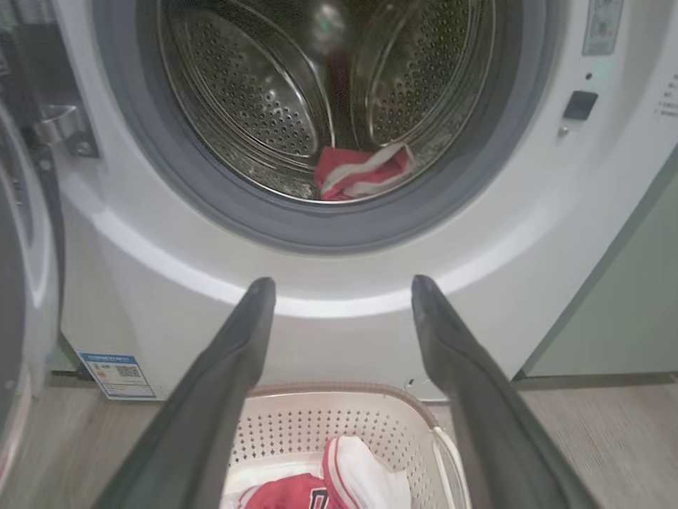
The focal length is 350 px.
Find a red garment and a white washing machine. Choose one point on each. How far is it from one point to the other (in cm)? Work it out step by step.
Red garment: at (299, 492), depth ≈ 38.5 cm
White washing machine: at (537, 96), depth ≈ 27.8 cm
Gap in the image plane ≈ 44.7 cm
Depth gap = 38.5 − 27.8 = 10.7 cm
Straight-line distance = √(gap in the image plane² + depth gap²) = √(44.7² + 10.7²) = 46.0 cm
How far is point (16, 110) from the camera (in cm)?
21.4
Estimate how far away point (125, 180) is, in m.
0.306
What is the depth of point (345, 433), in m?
0.457
